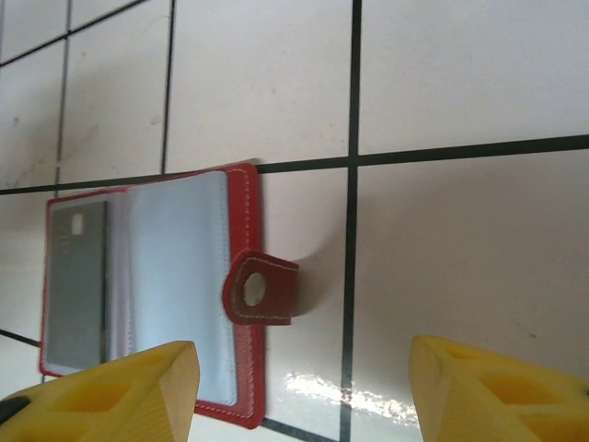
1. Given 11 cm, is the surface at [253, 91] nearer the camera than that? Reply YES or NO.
NO
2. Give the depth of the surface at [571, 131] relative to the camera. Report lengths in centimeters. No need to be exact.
10 cm
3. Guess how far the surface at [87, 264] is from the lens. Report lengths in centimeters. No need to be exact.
19 cm
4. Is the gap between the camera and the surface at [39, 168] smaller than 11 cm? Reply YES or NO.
NO
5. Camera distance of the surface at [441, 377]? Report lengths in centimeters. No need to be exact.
7 cm
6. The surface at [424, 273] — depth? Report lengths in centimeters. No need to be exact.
11 cm
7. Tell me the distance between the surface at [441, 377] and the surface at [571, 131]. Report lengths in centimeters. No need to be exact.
8 cm
